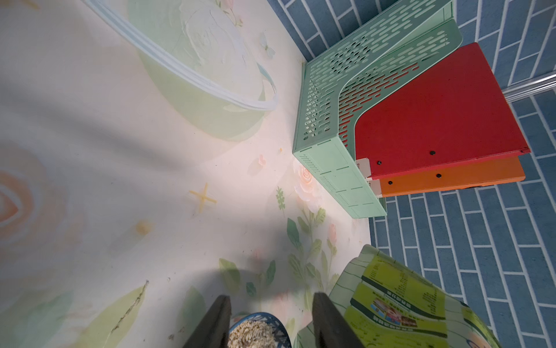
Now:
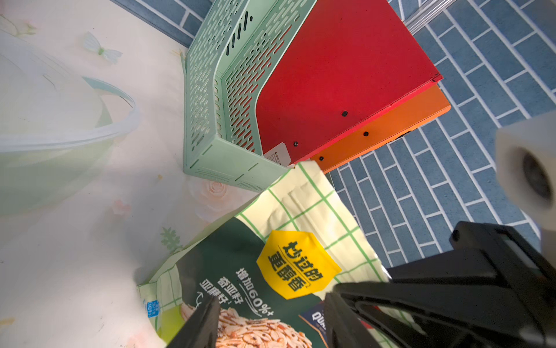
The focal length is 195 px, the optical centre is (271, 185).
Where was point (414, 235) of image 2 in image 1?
[443, 284]
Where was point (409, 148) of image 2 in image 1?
[460, 205]
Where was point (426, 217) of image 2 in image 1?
[460, 270]
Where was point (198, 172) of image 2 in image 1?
[302, 157]
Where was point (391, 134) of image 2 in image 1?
[461, 183]
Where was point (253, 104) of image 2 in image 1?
[353, 120]
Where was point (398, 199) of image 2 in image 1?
[436, 246]
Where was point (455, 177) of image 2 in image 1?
[500, 245]
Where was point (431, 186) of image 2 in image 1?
[473, 245]
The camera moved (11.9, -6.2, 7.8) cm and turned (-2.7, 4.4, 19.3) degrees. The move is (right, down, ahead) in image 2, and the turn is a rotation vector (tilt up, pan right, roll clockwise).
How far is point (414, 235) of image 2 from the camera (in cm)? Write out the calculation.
Match in image 1: (443, 284)
Lens distortion: small, but non-square pixels can throw off triangulation
Estimated depth ≈ 54.1 cm
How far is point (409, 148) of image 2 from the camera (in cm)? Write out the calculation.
Match in image 1: (460, 205)
Lens distortion: small
Corrected for the turn = (460, 205) rotated by (2.7, -4.4, -19.3) degrees = (429, 138)
Parallax in x = 429 − 409 = 20 px
Pixels from centre = 429 − 271 = 158 px
Depth = (focal length × move right − pixels from centre × move ahead) ÷ parallax = (195 × 11.9 − 158 × 7.8) ÷ 20 = (2320.5 − 1232.4) ÷ 20 = 1088.1 ÷ 20 = 54.4 cm
